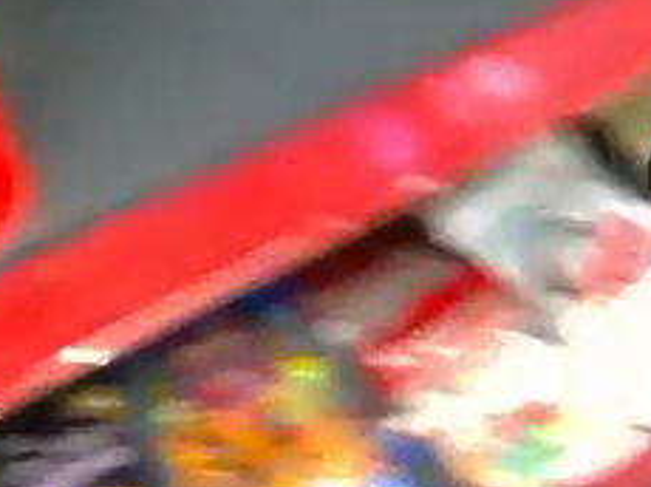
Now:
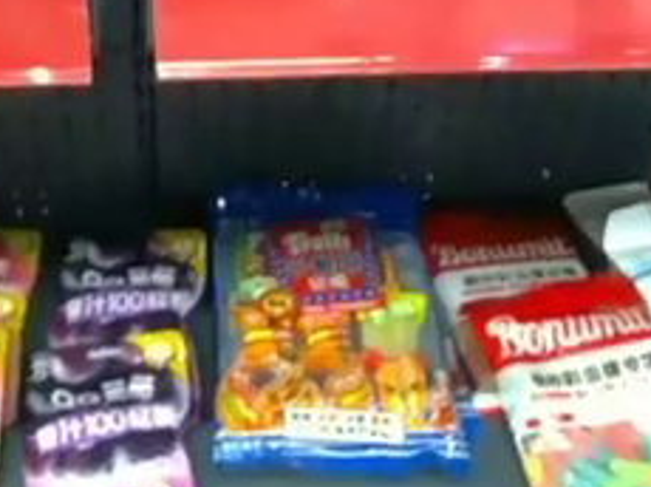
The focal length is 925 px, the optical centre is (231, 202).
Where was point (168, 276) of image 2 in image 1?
[91, 439]
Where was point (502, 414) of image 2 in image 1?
[424, 434]
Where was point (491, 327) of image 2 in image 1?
[384, 359]
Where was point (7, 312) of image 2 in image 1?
out of view
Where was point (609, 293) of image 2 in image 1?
[471, 281]
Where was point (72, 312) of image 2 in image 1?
out of view
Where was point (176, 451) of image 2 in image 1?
out of view
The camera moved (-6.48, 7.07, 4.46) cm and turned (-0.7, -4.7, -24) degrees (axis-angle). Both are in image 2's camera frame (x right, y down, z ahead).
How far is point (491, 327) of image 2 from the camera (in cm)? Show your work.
Match in image 1: (384, 359)
Lens distortion: small
With the camera's turn undone = (384, 359) rotated by (0.7, 4.7, 24) degrees = (384, 415)
Disparity in x = 384 − 491 = -107 px
Pixels from centre = 384 − 231 = 153 px
Depth = (focal length × move right − pixels from centre × move ahead) ÷ disparity = (925 × (-6.48) − 153 × 4.46) ÷ (-107) = (-5994 − 682.38) ÷ (-107) = -6676.38 ÷ (-107) = 62.4 cm
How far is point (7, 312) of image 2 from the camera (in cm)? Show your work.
Match in image 1: out of view, so can't triangulate
Depth by eye ≈ 64.4 cm
